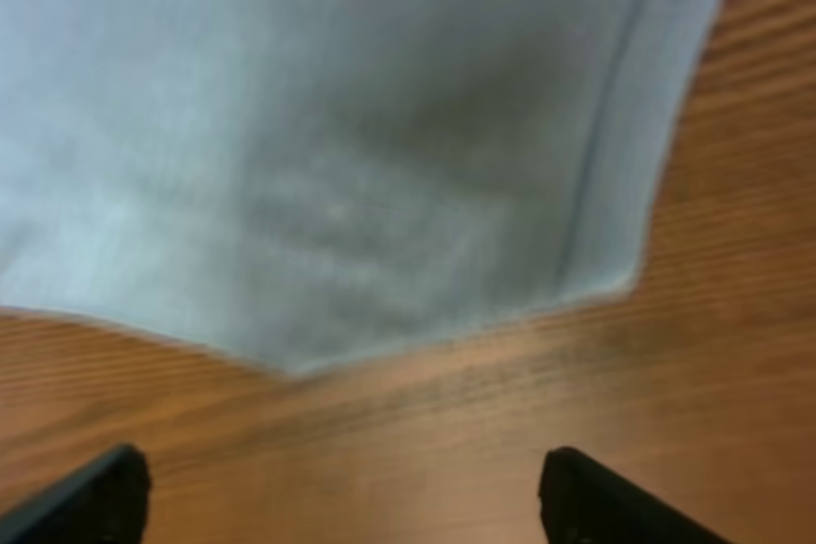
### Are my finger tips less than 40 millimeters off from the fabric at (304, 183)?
No

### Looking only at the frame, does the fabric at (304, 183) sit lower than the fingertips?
No

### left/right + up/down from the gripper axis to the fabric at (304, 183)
Left 10 millimeters and up 41 millimeters

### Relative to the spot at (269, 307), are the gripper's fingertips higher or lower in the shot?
Lower

